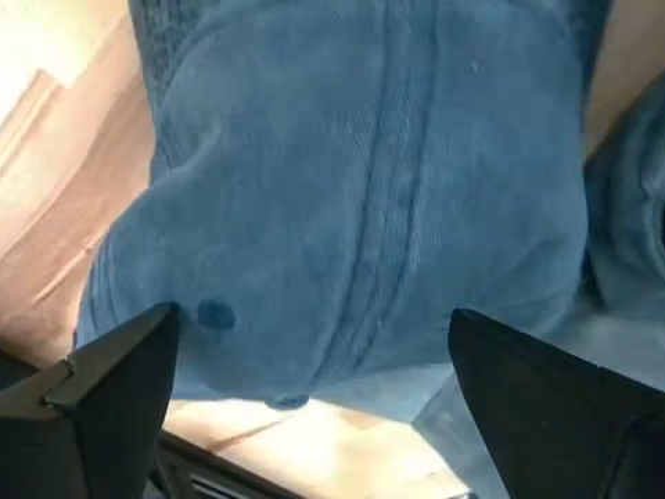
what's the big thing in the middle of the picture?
it looks like a soft fabric cap with stitched seams.
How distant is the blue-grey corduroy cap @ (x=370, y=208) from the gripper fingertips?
3.2 cm.
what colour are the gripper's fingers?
black
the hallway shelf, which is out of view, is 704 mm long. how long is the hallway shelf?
704 mm
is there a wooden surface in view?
yes, there is
